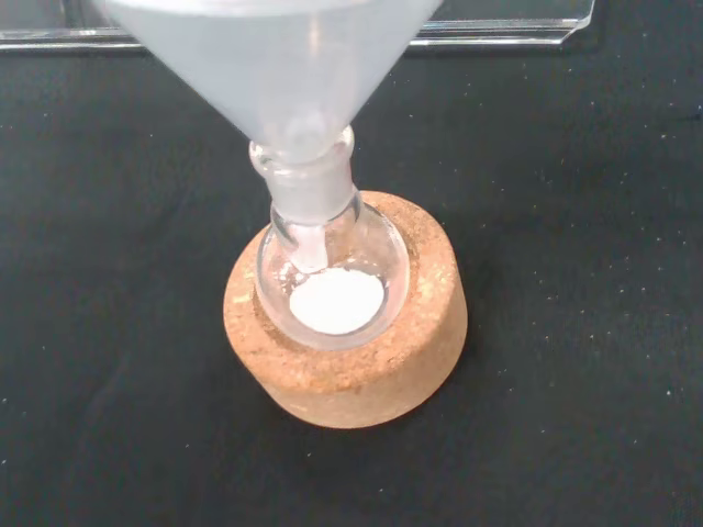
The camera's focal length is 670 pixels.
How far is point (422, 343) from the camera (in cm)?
19.7
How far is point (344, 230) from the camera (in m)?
0.19
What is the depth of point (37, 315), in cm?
28.5
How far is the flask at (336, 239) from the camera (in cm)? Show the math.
Physical size ≈ 4.5 cm
Edges: (257, 253), (397, 229)
Size in pixels = √((397 - 257)² + (253 - 229)²) = 142 px
Distance from the camera = focal length × physical size / size in pixels = 670 × 4.5 / 142 = 21.2 cm
